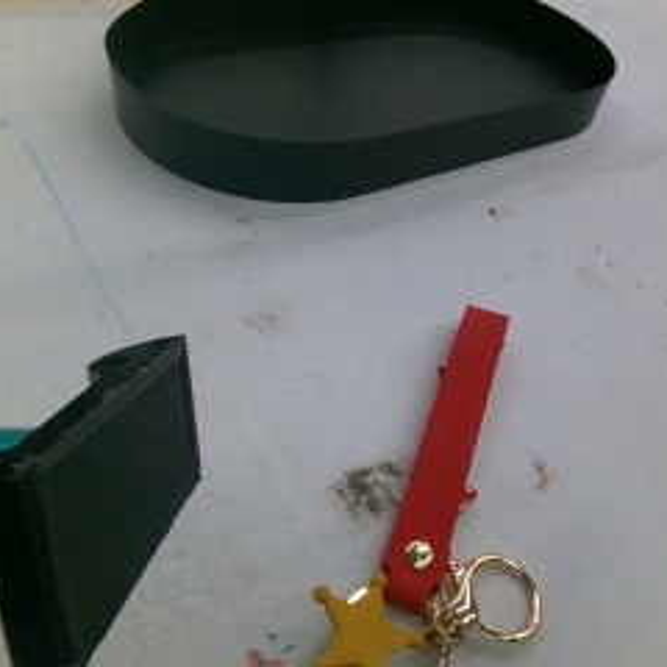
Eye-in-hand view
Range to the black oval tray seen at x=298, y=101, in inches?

12.6 in

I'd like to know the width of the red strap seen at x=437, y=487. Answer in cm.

1.5 cm

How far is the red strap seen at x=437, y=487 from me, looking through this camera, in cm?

17.7 cm

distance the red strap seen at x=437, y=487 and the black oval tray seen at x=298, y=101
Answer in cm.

23.0 cm

